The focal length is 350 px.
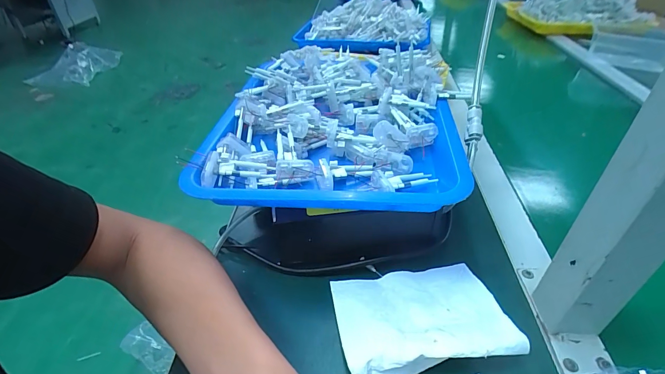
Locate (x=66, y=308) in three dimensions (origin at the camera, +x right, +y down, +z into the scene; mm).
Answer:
(-857, 392, 1138)

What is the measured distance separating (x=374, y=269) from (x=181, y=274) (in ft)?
0.565

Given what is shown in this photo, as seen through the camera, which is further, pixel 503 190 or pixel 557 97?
pixel 557 97

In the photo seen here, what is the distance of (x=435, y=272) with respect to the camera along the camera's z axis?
1.111 feet

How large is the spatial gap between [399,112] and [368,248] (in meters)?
0.161

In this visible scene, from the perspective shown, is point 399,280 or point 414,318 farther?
point 399,280

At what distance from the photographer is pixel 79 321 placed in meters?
1.113

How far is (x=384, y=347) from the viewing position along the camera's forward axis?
0.264m

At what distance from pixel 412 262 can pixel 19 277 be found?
315 millimetres

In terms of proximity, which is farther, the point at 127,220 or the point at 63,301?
the point at 63,301

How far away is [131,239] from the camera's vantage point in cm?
30.5

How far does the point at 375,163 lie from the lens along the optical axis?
361mm

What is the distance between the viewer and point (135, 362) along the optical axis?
3.374 feet

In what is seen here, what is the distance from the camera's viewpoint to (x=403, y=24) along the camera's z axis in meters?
0.834

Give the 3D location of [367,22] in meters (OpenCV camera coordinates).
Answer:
(0.082, -0.382, 0.822)

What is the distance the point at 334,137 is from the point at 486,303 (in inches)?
8.31

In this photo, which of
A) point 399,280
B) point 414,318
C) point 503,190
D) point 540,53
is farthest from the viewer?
point 540,53

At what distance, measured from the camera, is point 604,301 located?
25.3cm

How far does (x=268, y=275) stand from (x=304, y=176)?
0.106m

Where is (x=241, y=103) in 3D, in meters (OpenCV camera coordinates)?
(-0.109, -0.100, 0.422)

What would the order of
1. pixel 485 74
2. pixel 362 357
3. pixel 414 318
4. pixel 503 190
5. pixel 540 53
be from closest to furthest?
pixel 362 357 < pixel 414 318 < pixel 503 190 < pixel 540 53 < pixel 485 74

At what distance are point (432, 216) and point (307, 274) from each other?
0.449ft

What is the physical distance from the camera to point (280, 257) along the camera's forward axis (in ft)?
1.164
